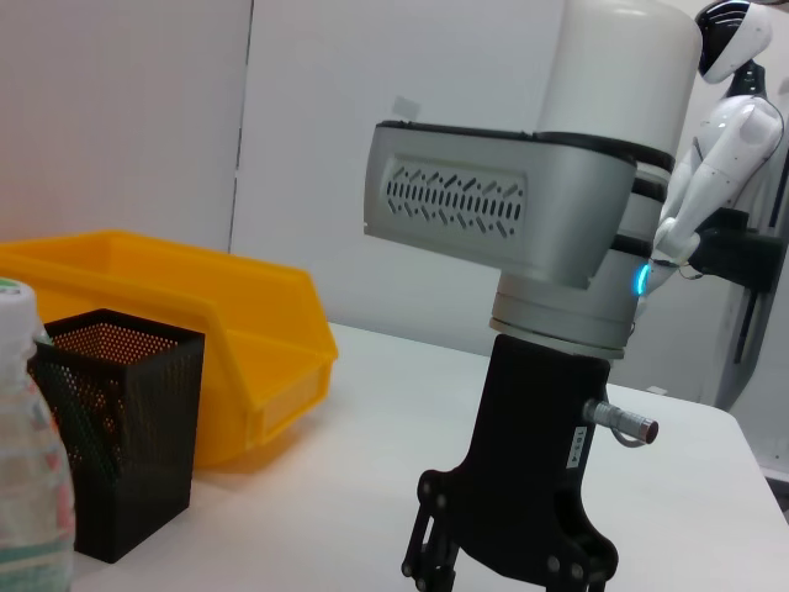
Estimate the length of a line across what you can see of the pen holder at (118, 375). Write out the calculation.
True size ≈ 13.6 cm
Edge pixels: (97, 558), (120, 314)
Size in pixels = √((120 - 97)² + (558 - 314)²) = 245 px
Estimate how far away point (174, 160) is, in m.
0.777
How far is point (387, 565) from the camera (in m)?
0.427
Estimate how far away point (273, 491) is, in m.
0.488
